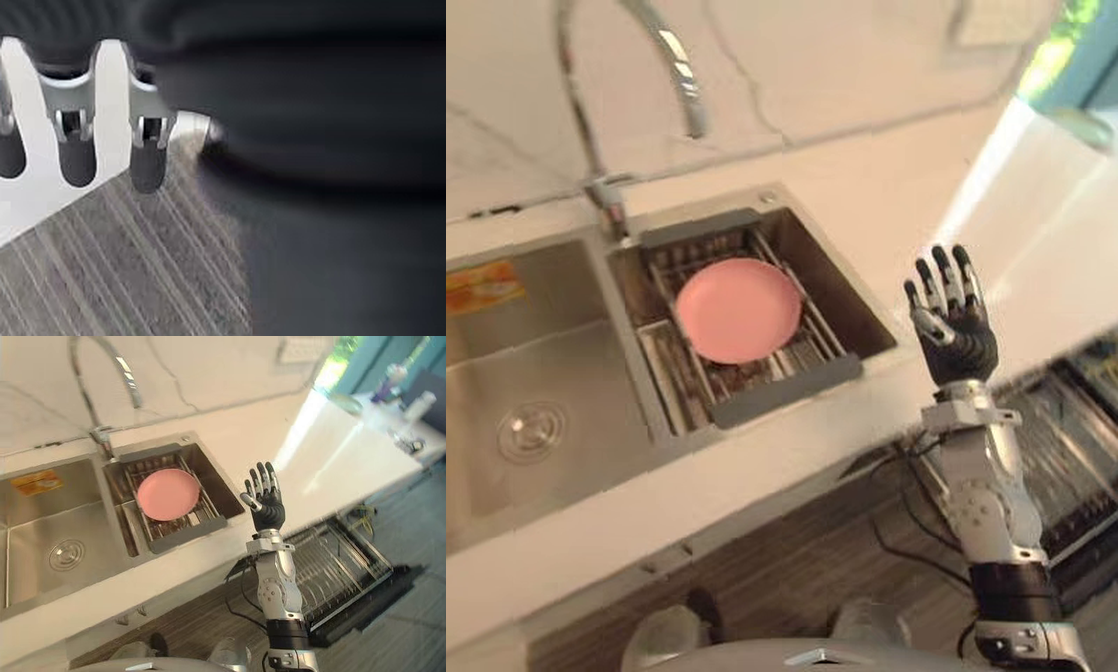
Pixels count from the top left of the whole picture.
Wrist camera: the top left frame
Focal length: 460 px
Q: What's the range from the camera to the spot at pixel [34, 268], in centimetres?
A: Looks like 64.7 cm.
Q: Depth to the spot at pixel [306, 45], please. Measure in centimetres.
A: The spot at pixel [306, 45] sits about 6.3 cm away.
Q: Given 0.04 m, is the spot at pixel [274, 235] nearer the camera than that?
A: no
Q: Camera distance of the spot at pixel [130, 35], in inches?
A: Close to 3.0 in.
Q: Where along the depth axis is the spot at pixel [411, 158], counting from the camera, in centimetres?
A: Somewhere near 8.2 cm.
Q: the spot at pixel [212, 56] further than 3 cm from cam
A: yes
